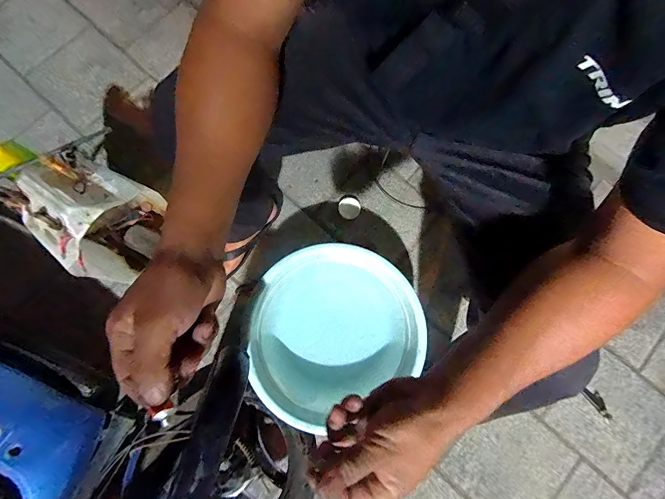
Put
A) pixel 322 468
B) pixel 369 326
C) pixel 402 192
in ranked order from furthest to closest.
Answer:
pixel 402 192 → pixel 369 326 → pixel 322 468

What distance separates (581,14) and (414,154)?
30.9 centimetres

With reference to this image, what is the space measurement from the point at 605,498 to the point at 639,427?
18.2 centimetres

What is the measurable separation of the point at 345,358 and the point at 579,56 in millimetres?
721

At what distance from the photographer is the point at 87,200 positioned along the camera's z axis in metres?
0.61

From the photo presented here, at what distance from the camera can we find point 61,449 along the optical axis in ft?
1.98

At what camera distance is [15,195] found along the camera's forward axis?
0.58 metres

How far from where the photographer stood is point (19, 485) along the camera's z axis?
0.55 meters

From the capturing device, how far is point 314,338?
83.8cm

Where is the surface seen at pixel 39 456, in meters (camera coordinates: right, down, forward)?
(-0.502, 0.355, 0.582)

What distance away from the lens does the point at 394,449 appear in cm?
28.8

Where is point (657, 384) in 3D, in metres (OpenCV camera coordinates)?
(0.776, 0.323, 0.812)

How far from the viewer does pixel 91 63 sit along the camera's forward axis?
0.96 m

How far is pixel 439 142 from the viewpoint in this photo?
49.3 cm

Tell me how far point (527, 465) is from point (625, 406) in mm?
271

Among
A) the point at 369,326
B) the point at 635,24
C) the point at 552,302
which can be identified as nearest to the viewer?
the point at 635,24

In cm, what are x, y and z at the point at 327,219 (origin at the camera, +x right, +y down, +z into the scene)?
(-1.2, -8.0, 89.5)

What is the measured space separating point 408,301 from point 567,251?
40.0 centimetres

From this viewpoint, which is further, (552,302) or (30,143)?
(30,143)

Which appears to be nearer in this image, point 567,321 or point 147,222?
point 567,321

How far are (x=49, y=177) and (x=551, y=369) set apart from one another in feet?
2.54

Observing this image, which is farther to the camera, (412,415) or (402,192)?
(402,192)

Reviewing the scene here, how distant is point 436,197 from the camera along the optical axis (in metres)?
0.91
